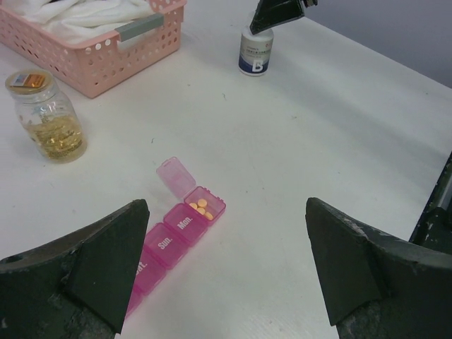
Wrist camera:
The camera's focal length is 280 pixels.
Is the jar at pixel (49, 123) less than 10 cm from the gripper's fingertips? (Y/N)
N.
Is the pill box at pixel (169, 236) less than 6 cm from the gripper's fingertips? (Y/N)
N.
